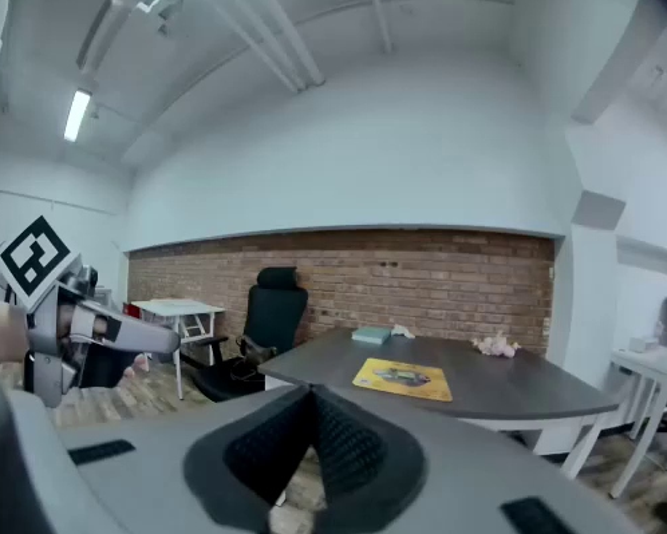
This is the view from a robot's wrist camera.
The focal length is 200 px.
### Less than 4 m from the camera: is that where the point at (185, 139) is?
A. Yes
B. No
A

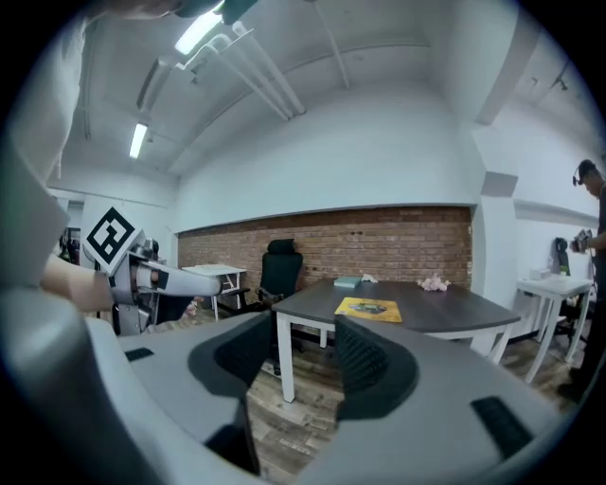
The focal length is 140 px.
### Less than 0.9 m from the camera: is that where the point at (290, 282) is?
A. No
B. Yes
A

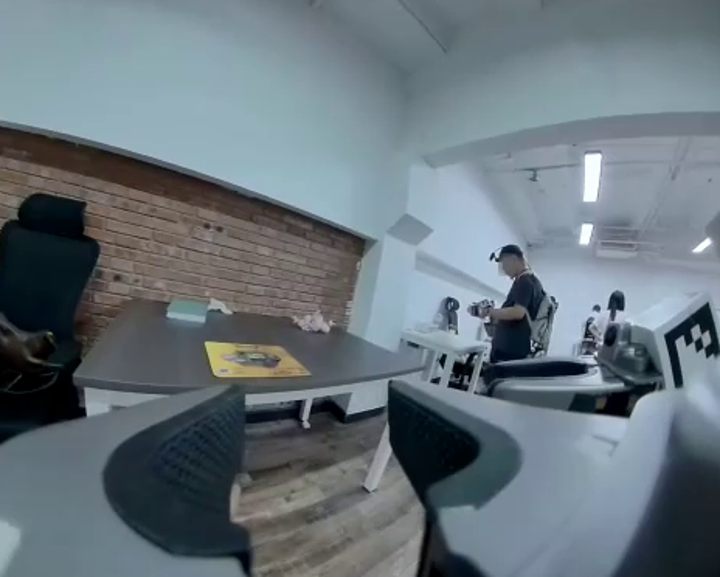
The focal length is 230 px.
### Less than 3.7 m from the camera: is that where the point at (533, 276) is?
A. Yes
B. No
A

